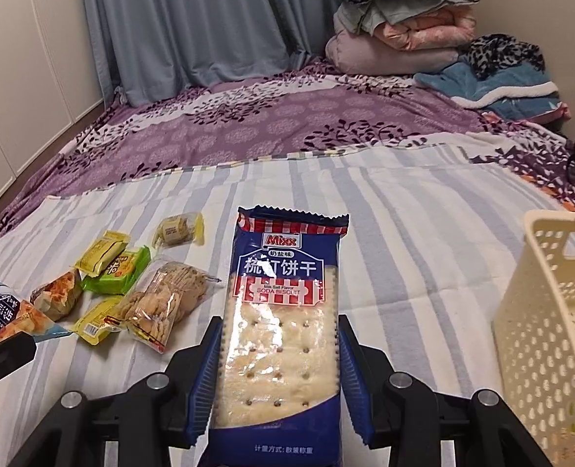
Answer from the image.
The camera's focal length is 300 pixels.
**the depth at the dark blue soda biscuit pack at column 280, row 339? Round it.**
About 10 cm.

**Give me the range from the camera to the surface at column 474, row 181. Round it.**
Its depth is about 40 cm.

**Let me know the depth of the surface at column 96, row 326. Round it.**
It's about 24 cm away.

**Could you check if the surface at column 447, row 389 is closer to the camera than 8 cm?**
no

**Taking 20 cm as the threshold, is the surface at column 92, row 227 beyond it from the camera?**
yes

